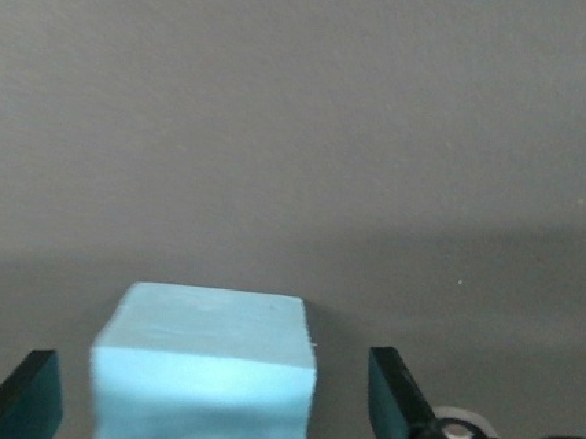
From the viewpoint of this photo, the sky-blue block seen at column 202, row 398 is fifteen centimetres away.
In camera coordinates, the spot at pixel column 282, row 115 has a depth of nineteen centimetres.
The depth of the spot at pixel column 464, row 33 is eighteen centimetres.
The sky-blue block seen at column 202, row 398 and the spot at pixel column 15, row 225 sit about ten centimetres from each other.
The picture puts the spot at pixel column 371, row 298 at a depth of twenty centimetres.
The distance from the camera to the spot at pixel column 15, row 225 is nineteen centimetres.
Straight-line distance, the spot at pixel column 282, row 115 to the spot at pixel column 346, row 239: five centimetres.
